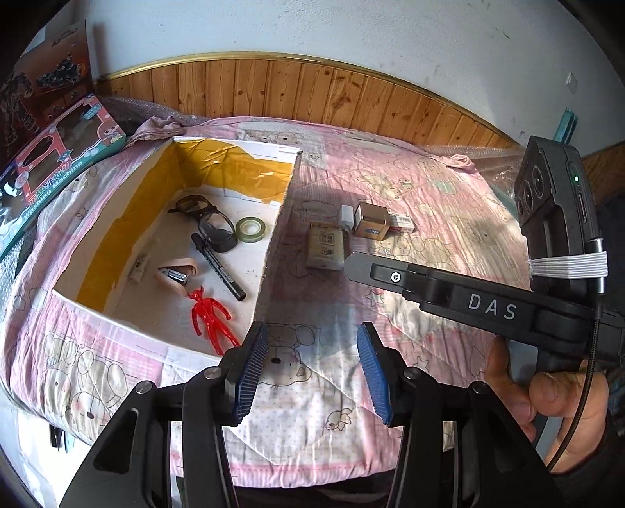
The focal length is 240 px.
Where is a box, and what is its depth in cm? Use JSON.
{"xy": [372, 221], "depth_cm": 38.4}
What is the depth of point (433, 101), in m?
0.566
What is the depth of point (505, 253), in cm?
49.5
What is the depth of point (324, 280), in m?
0.347
